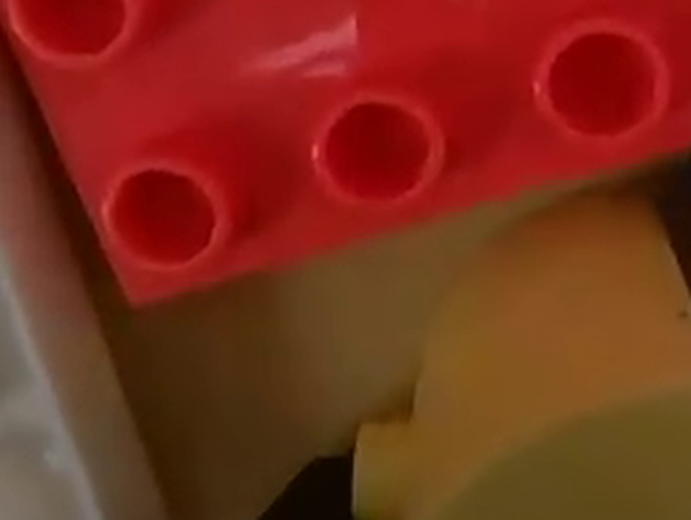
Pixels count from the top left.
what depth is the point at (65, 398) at The point at (65, 398) has a depth from the camera of 9.1 cm.
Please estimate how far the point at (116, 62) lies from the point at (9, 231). In the real scene, the point at (116, 62) and the point at (9, 231) are separated by 1.7 cm, point to point.
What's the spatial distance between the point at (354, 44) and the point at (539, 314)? The segment joining the point at (354, 44) and the point at (539, 314) has a length of 2.5 cm.
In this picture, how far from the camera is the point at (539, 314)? Measured from the camera, the point at (539, 314) is 8.1 cm away.
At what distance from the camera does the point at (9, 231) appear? Seen from the camera, the point at (9, 231) lies at a depth of 8.6 cm.
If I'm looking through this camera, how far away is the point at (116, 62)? The distance between the lens and the point at (116, 62) is 7.8 cm.
